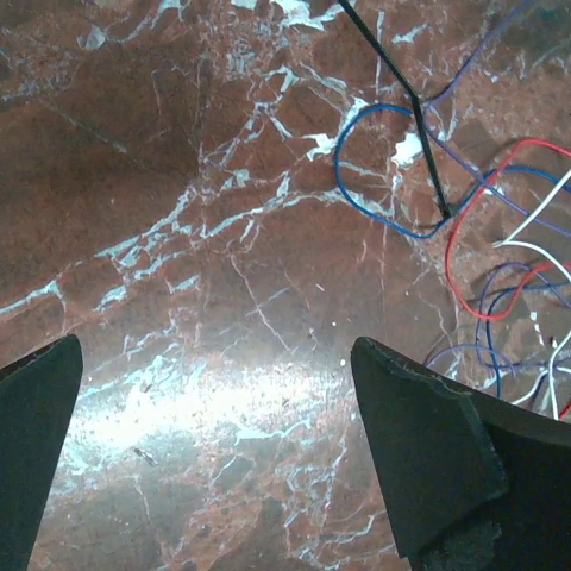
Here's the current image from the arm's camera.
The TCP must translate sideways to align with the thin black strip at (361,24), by 3.0 in to the right.
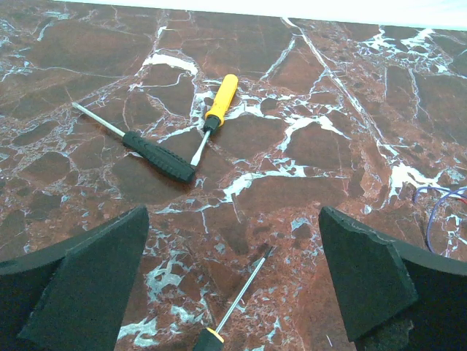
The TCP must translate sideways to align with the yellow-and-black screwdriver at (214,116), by 0.5 in to the left.
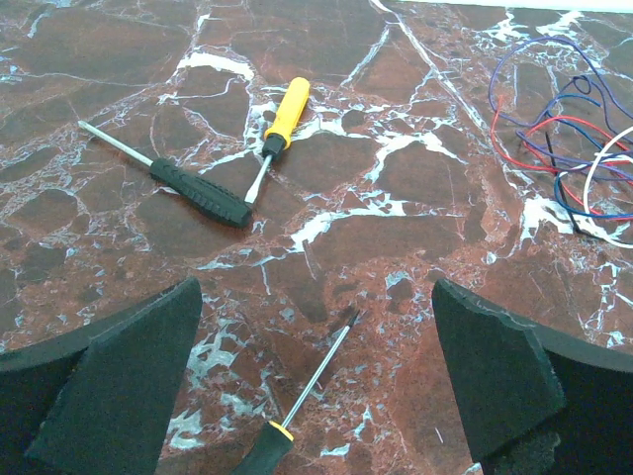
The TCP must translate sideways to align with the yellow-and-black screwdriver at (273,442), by 0.5 in to the left.
